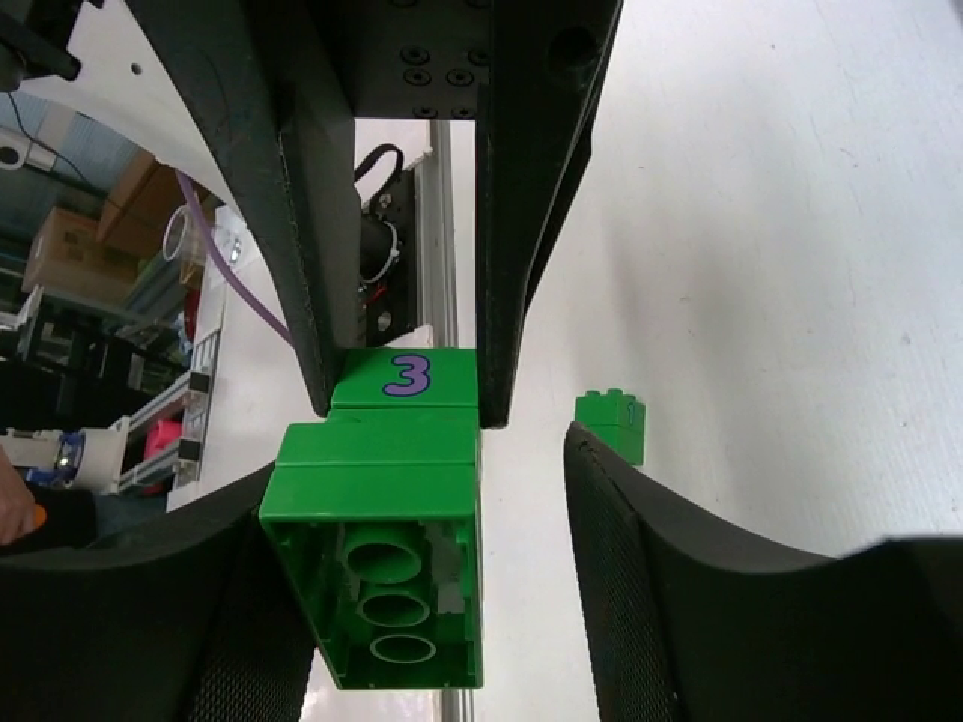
Operator: What's the spacing between the jaw tips and the green brick @ 382,376, in centimeters? Number only.
Robot: 2.8
